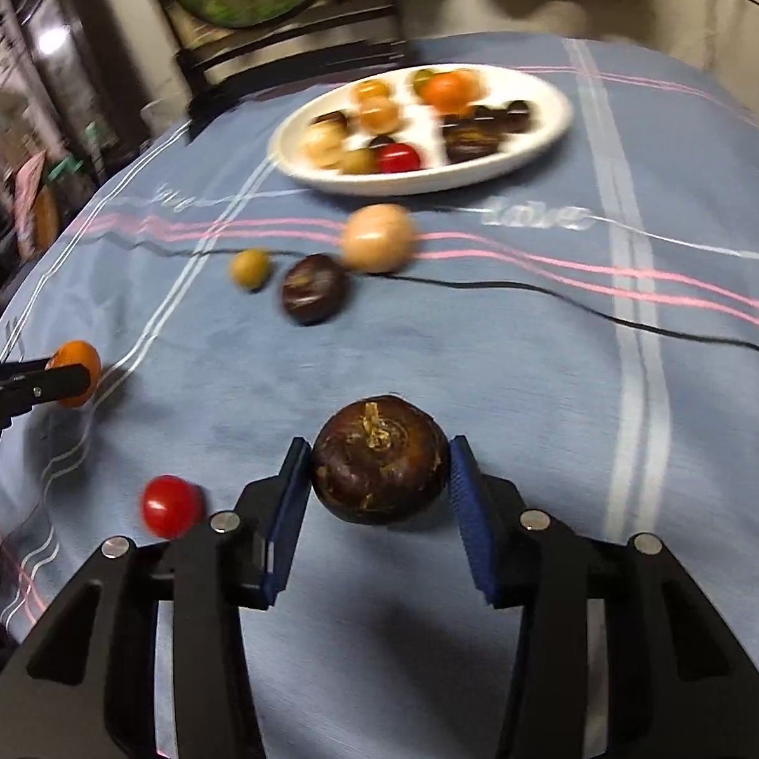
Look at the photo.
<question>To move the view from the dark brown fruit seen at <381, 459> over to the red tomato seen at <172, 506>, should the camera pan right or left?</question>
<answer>left</answer>
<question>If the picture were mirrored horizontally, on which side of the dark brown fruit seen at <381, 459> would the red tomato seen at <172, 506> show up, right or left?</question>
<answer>right</answer>
